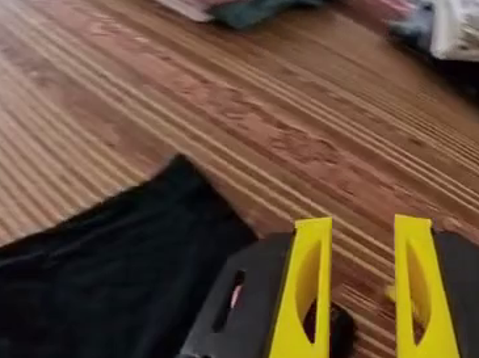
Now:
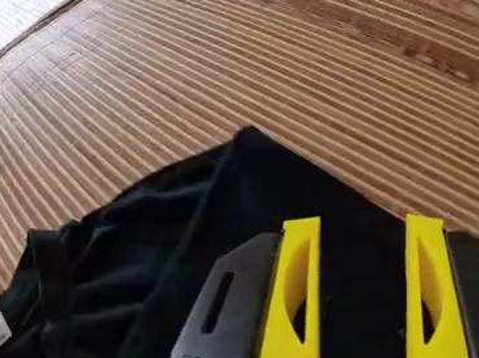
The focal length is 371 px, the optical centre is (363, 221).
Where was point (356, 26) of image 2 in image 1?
[114, 132]
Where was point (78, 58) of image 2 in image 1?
out of view
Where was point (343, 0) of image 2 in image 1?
[110, 95]
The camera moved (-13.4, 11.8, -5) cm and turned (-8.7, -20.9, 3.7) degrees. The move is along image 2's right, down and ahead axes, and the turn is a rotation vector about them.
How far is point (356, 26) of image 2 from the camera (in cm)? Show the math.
Same point in image 1: (114, 132)
Lens distortion: too large to triangulate
Estimated depth ≈ 46.2 cm
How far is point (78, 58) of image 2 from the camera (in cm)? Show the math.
Same point in image 1: out of view, so can't triangulate
Estimated depth ≈ 42.3 cm
